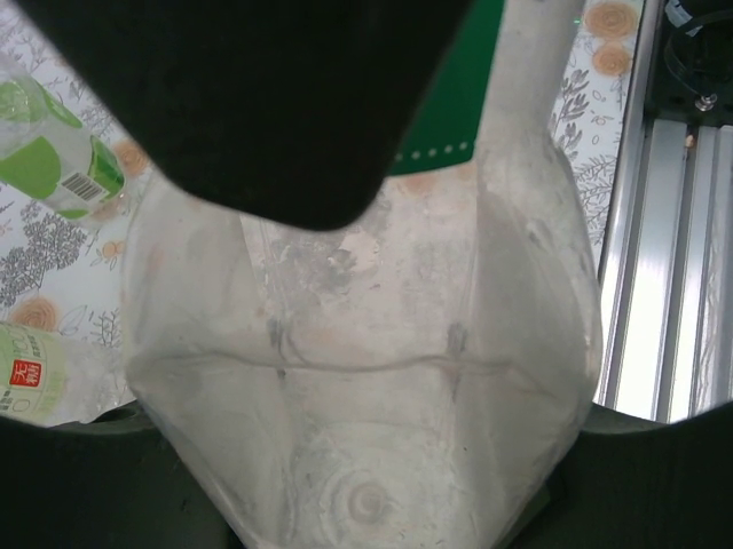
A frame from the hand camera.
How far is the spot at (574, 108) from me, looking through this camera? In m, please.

Somewhere near 0.334 m.

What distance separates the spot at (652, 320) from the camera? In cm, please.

Its depth is about 28.0 cm.

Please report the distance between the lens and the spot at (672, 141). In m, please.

0.317 m, roughly.

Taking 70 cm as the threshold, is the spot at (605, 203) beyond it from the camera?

No

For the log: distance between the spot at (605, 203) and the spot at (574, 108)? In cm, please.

Just about 8.1 cm.

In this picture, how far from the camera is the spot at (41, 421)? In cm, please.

It's roughly 23.0 cm from the lens.

